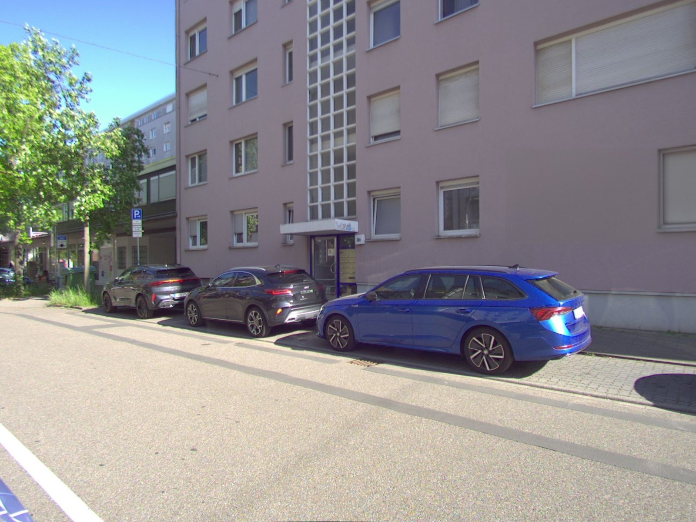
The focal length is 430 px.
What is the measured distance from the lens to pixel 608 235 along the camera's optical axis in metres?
9.03

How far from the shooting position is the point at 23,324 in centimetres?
1186

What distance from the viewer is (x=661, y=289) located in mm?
8522

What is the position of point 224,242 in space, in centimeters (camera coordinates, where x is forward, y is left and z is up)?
(1738, 502, 73)

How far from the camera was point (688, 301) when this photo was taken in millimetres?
8278

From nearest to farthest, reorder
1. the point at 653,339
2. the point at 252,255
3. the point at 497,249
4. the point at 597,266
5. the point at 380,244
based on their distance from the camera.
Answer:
the point at 653,339 < the point at 597,266 < the point at 497,249 < the point at 380,244 < the point at 252,255

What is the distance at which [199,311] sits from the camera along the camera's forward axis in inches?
428

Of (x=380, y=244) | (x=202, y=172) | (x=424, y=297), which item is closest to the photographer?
(x=424, y=297)

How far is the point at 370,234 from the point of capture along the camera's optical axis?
42.4ft

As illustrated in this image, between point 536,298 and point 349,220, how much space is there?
314 inches

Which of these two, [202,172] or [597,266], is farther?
[202,172]

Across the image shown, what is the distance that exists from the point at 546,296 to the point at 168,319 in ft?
35.1

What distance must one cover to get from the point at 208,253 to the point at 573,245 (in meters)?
13.7

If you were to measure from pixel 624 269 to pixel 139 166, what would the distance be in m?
19.1

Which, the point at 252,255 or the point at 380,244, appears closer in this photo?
the point at 380,244

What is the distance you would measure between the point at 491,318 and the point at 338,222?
6931 mm

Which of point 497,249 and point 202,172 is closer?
point 497,249

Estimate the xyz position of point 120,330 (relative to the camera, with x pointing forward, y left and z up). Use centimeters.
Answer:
(1059, 568, -170)

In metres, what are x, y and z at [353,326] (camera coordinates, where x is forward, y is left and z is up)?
(7.54, -0.09, -1.10)

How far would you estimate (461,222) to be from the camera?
13.7 metres

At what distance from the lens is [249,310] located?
373 inches

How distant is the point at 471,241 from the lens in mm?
10806

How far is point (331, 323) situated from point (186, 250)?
13654 mm
